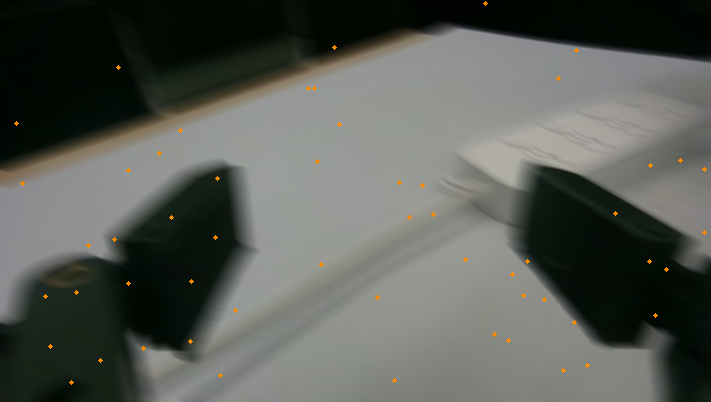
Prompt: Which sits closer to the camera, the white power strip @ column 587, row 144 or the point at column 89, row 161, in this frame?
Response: The white power strip @ column 587, row 144 sits closer.

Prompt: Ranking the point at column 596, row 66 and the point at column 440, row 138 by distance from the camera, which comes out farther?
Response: The point at column 596, row 66 is the farther one.

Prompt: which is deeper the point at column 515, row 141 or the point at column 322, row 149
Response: It's the point at column 322, row 149.

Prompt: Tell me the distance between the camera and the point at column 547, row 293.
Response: The depth is 0.201 m.

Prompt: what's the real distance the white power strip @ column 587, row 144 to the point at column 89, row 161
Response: Around 0.464 m, point to point.

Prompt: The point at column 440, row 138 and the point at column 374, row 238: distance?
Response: About 0.172 m.

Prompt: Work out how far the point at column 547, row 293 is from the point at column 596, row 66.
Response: About 0.418 m.

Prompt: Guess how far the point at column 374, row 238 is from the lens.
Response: Roughly 0.226 m.

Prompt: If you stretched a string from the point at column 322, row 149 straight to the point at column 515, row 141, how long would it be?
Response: Around 0.175 m, point to point.

